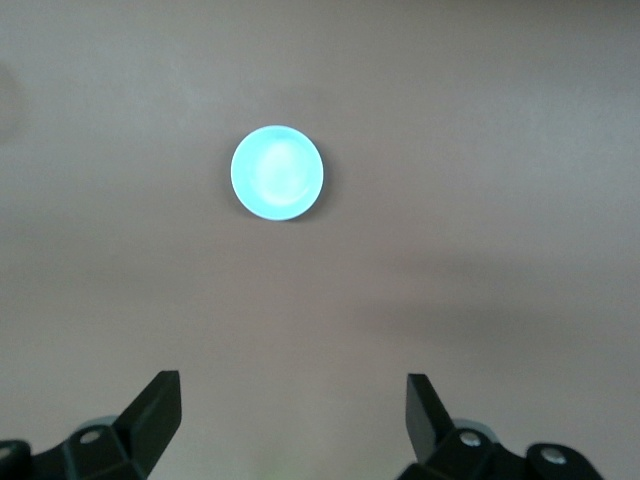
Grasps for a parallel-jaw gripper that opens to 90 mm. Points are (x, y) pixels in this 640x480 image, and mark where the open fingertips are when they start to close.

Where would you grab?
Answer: [[268, 121], [275, 154]]

